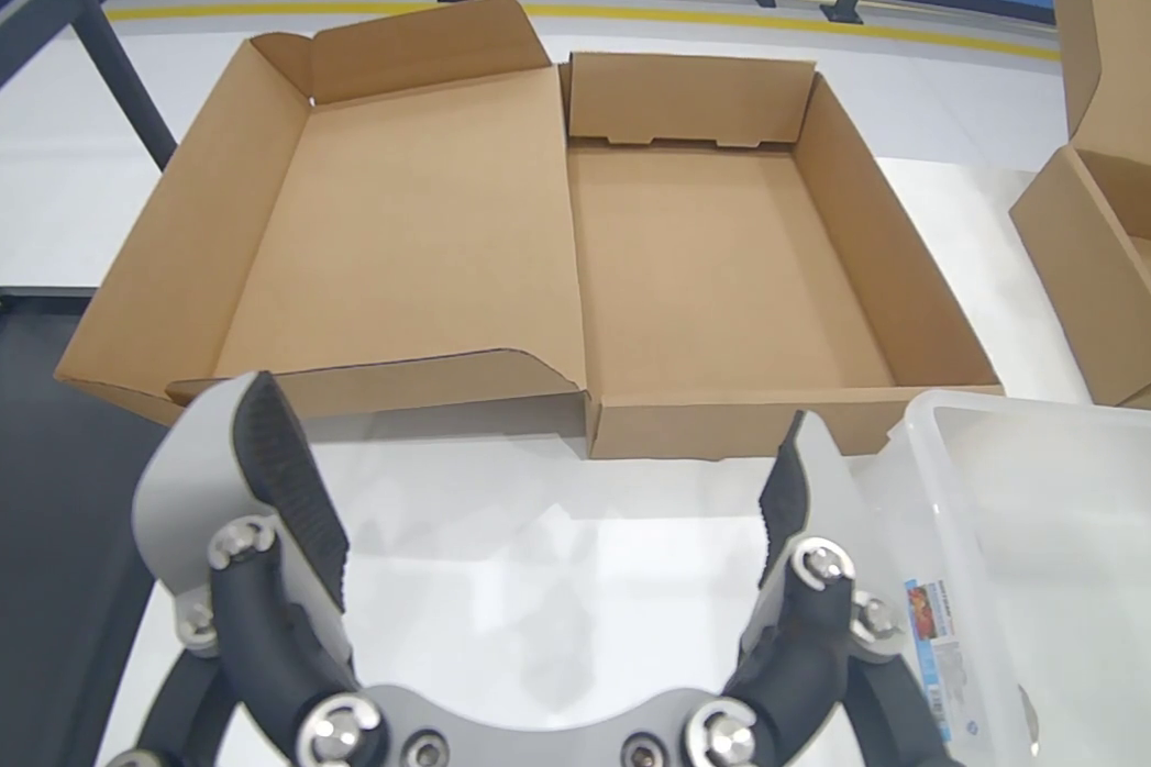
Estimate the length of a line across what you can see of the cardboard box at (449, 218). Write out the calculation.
Real size ≈ 45.9 cm
Endpoints: (154, 194), (930, 258)
Size in the image = √((930 - 154)² + (258 - 194)²) = 779 px
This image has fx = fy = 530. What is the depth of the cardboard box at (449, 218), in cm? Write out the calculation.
Distance from the camera = focal length · real size / size in the image = 530 · 45.9 / 779 = 31.2 cm
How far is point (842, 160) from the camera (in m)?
0.375
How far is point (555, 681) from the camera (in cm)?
24.5
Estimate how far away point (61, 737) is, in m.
0.236
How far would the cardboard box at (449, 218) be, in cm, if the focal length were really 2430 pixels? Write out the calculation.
Distance from the camera = focal length · real size / size in the image = 2430 · 45.9 / 779 = 143.2 cm
